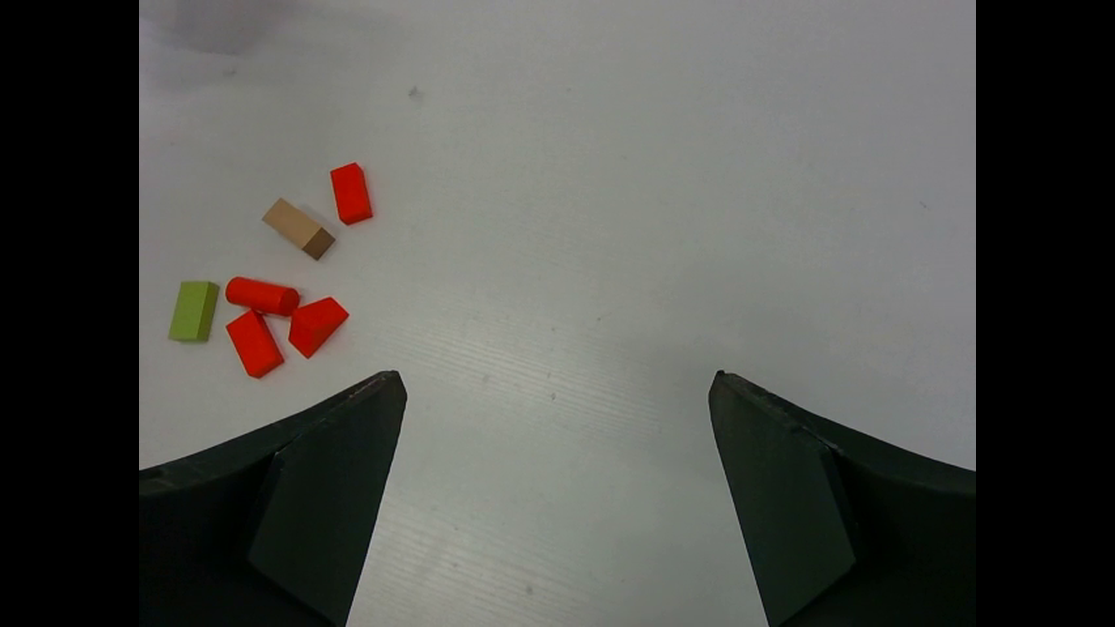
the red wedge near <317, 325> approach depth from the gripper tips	6.6 inches
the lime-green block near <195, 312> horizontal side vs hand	left
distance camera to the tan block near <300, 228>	16.3 inches
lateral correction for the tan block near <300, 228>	left
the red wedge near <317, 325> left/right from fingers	7.2 inches left
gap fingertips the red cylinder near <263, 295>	13.4 inches
